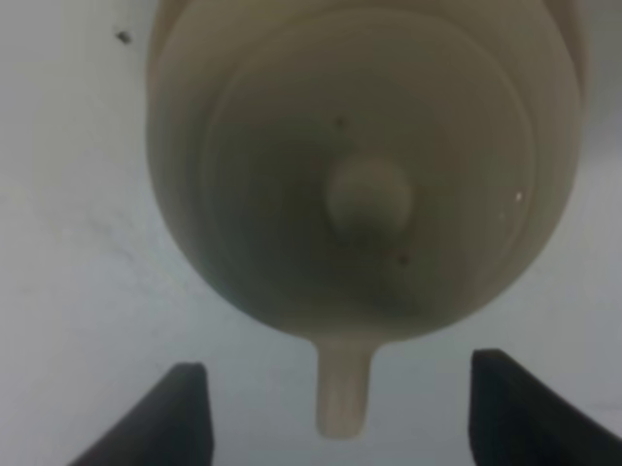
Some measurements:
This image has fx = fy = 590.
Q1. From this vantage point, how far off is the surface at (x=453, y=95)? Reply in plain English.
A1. About 9.7cm from the camera.

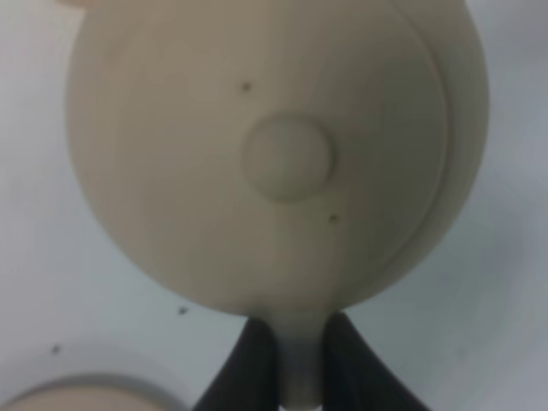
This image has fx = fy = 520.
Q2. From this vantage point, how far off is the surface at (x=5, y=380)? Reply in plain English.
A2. About 24.1cm from the camera.

